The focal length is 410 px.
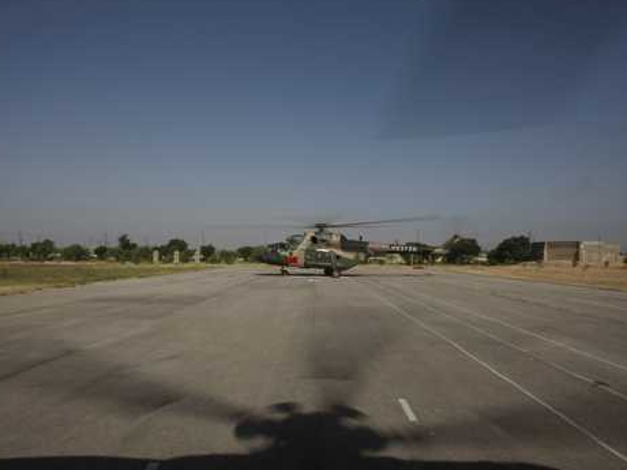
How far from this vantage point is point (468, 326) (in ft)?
43.5

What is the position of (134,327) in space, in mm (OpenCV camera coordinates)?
(-5353, 2797, 11826)

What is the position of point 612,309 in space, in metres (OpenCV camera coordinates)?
(12.27, 3.17, 18.03)

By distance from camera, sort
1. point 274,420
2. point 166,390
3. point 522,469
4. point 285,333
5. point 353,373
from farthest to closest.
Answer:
point 285,333, point 353,373, point 166,390, point 274,420, point 522,469

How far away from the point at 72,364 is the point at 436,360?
746 cm

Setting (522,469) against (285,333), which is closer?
(522,469)

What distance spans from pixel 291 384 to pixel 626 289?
30.8m

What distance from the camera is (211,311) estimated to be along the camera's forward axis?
15420 mm

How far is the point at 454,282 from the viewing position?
3517 centimetres

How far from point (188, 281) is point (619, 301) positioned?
90.3ft

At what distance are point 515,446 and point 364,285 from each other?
82.5 feet

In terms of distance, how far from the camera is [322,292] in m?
24.0

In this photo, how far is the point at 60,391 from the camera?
20.3ft

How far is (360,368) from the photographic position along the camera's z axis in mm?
8156

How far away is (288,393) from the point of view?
6566 mm

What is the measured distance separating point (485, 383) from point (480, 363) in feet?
4.82

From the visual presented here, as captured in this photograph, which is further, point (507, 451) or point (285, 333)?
point (285, 333)

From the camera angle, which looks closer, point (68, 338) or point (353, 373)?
point (353, 373)

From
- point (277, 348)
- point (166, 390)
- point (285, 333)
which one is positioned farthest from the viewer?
point (285, 333)

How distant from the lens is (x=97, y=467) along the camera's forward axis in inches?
157

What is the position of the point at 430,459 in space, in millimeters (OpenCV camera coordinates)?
(1242, 2444, 4508)

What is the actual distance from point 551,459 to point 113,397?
5.84 metres

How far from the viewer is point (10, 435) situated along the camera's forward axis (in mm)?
4638
